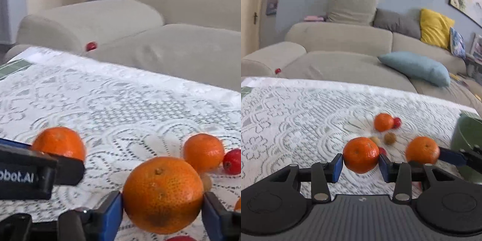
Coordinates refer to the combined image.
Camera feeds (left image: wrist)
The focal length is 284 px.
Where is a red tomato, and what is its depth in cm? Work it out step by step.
Pixel: (236, 161)
Edges: (236, 148), (236, 175)
Size in pixels = 175 - 148 = 27 px
Real size ~ 3.0 cm
Distance from the camera = focal length * real size / size in pixels = 284 * 3.0 / 27 = 31.6 cm
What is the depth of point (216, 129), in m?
0.404
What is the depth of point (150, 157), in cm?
33.6
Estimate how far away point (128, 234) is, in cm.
23.9
